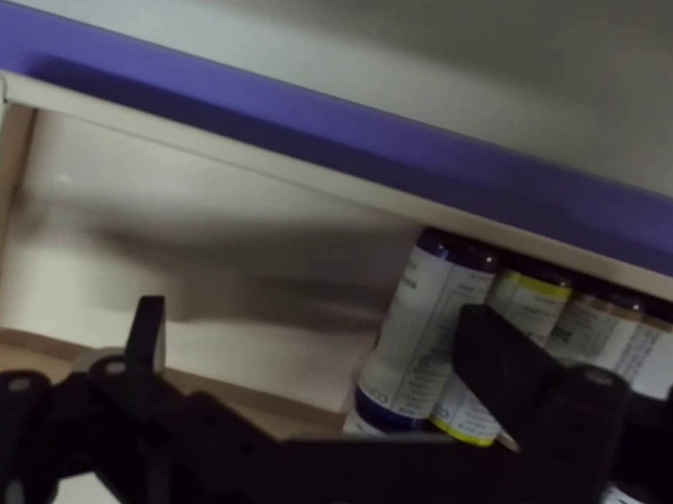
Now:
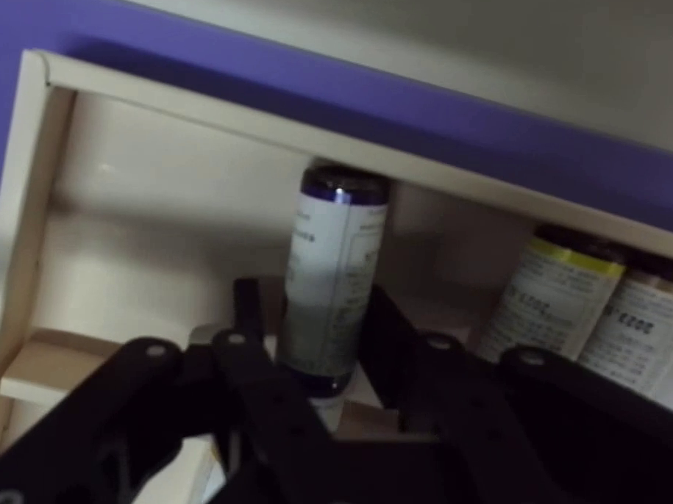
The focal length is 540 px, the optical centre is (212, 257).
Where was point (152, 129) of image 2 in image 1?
[109, 144]
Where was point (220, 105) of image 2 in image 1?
[167, 125]
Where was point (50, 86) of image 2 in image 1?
[7, 103]
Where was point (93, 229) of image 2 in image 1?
[53, 237]
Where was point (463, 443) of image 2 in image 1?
on the gripper
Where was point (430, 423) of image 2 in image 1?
on the gripper
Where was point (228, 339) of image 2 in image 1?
on the gripper
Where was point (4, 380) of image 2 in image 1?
out of view
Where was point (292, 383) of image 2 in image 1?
on the gripper
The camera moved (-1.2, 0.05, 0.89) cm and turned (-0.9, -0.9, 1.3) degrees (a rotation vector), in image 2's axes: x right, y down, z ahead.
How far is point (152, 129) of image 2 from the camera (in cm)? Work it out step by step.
Match in image 1: (109, 144)
Lens distortion: small
With the camera's turn undone = (109, 144) rotated by (0.9, 0.9, -1.3) degrees = (115, 138)
Disparity in x = 115 - 152 = -37 px
Pixels from centre = 115 - 212 = -97 px
Depth = (focal length × move right - pixels from centre × move ahead) / disparity = (540 × (-1.2) - (-97) × 0.89) / (-37) = (-648 - (-86.33)) / (-37) = -561.67 / (-37) = 15.2 cm
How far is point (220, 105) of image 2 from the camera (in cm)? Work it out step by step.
Match in image 1: (167, 125)
Lens distortion: small
With the camera's turn undone = (167, 125) rotated by (0.9, 0.9, -1.3) degrees = (172, 117)
Disparity in x = 172 - 220 = -48 px
Pixels from centre = 172 - 212 = -40 px
Depth = (focal length × move right - pixels from centre × move ahead) / disparity = (540 × (-1.2) - (-40) × 0.89) / (-48) = (-648 - (-35.6)) / (-48) = -612.4 / (-48) = 12.8 cm
